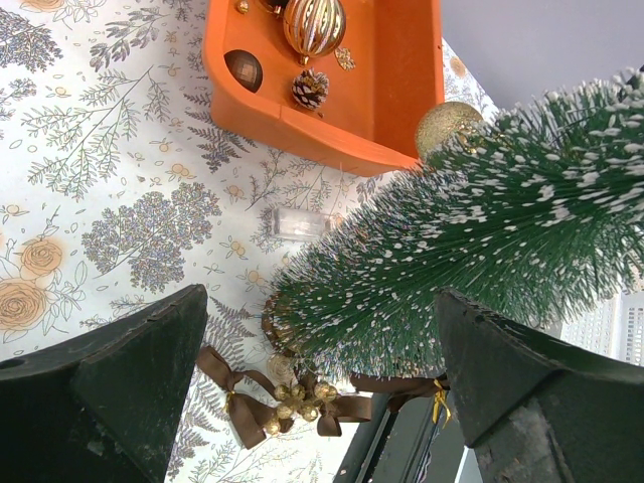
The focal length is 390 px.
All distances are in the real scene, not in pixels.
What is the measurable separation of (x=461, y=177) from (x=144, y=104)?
13.76 inches

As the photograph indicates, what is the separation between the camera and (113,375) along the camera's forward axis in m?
0.084

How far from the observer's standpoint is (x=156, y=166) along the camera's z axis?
1.249 ft

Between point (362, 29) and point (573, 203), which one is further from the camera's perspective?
point (362, 29)

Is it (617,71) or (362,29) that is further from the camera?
(617,71)

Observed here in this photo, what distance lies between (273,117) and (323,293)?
18.0 centimetres

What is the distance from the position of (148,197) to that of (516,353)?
359mm

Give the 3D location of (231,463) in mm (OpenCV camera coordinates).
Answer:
(-84, 200, 356)

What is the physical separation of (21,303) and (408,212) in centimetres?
30.7

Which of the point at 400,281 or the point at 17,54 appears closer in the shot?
the point at 400,281

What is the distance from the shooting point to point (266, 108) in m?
0.333

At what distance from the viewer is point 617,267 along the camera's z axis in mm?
141

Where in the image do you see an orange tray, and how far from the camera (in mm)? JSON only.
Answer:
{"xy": [397, 81], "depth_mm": 527}

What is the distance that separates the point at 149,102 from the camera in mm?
391

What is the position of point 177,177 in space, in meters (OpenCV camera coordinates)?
(-0.145, -0.067, 0.389)

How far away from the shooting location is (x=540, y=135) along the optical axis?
0.130m

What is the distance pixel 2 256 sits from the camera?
0.990 ft

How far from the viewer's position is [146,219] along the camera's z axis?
364 millimetres
